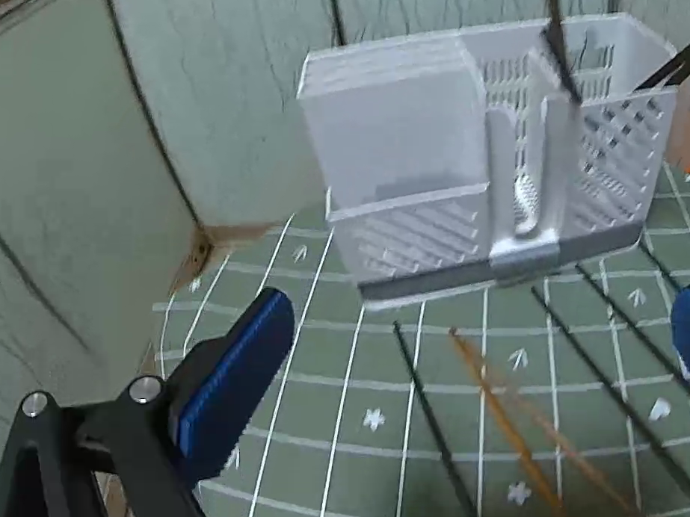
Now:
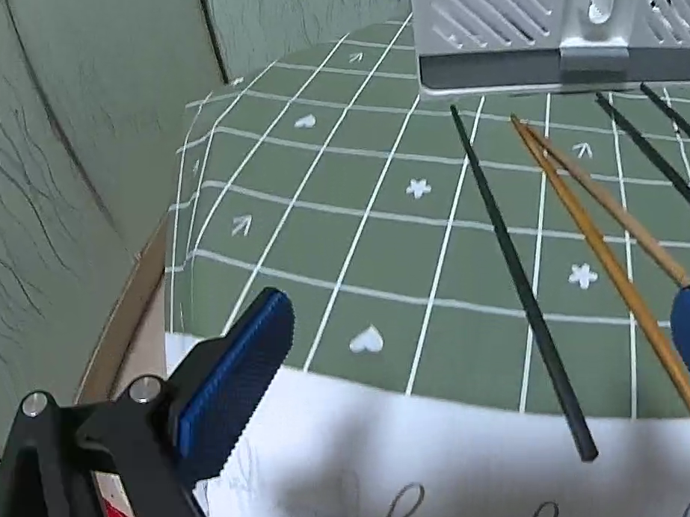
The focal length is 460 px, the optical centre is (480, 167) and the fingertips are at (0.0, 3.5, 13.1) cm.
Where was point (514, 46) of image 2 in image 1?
[445, 264]
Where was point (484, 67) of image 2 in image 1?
[420, 281]
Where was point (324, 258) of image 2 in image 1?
[307, 489]
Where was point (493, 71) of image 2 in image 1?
[429, 283]
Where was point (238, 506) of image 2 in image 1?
out of view
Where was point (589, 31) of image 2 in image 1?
[517, 234]
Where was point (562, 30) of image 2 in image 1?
[490, 240]
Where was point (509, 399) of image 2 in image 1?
out of view
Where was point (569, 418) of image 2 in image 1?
out of view
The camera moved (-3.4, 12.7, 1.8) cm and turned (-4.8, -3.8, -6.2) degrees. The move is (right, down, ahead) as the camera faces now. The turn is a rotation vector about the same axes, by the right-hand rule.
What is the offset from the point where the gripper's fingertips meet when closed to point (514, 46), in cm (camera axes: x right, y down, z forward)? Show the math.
In image 1: (445, 264)
Lens distortion: small
With the camera's turn undone = (445, 264) rotated by (4.8, 3.8, 6.2) degrees = (468, 222)
Parallax in y = 222 - 46 = 176 px
Pixels from centre = 222 - 167 = 55 px
Depth = (focal length * move down - pixels from centre * move ahead) / parallax = (460 * 12.7 - 55 * 1.8) / 176 = (5842 - 99) / 176 = 5743 / 176 = 32.6 cm
Right of the camera ≈ 2.5 cm
Down from the camera ≈ -8.8 cm
From the fingertips = (right, down, depth) - fingertips = (2.5, -8.8, 32.6) - (0.0, 3.5, 13.1) = (2.5, -12.3, 19.5) cm
Would closing now pinch that exact spot? no
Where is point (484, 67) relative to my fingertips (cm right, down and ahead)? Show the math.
In image 1: (420, 281)
Lens distortion: small
With the camera's turn undone = (420, 281) rotated by (4.8, 3.8, 6.2) degrees = (442, 235)
Parallax in y = 235 - 67 = 168 px
Pixels from centre = 235 - 167 = 68 px
Depth = (focal length * move down - pixels from centre * move ahead) / parallax = (460 * 12.7 - 68 * 1.8) / 168 = (5842 - 122.4) / 168 = 5719.6 / 168 = 34.0 cm
Right of the camera ≈ 0.4 cm
Down from the camera ≈ -7.5 cm
From the fingertips = (right, down, depth) - fingertips = (0.4, -7.5, 34.0) - (0.0, 3.5, 13.1) = (0.4, -11.0, 20.9) cm
Would closing now pinch that exact spot? no
